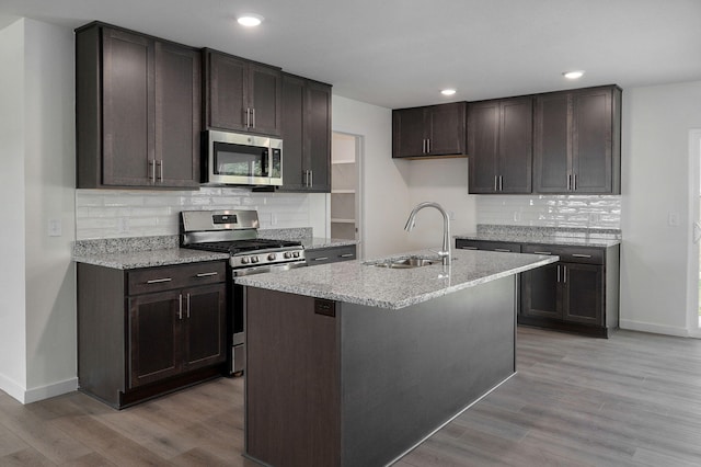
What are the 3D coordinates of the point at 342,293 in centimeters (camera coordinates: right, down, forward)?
(-3, 24, 218)

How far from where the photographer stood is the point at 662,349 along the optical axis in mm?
4594

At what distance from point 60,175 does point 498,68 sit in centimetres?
343

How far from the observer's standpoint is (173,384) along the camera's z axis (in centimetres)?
355

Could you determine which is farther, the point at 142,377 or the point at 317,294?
the point at 142,377

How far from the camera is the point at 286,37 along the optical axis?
12.2 feet

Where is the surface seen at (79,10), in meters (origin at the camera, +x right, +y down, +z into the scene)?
(-1.59, -1.31, 3.17)

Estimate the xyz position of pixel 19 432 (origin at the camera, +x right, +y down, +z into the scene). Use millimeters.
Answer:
(-1804, 1083, 2932)

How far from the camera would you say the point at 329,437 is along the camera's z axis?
7.54ft

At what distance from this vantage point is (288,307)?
2430 millimetres

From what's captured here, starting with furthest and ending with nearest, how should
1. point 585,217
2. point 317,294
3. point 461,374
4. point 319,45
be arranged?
point 585,217 > point 319,45 > point 461,374 > point 317,294

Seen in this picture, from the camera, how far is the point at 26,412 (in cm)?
320

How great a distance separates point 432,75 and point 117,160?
107 inches

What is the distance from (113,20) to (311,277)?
213 cm

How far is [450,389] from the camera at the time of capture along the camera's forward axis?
309 centimetres

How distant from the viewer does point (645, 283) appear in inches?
205

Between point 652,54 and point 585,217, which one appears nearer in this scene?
point 652,54

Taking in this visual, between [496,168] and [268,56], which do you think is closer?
[268,56]

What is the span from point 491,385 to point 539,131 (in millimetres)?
2957

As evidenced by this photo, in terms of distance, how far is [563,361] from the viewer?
4.22 m

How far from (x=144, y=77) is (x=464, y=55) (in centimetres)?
234

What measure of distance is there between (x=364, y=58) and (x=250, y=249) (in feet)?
5.67

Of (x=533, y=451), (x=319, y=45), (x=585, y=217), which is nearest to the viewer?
(x=533, y=451)
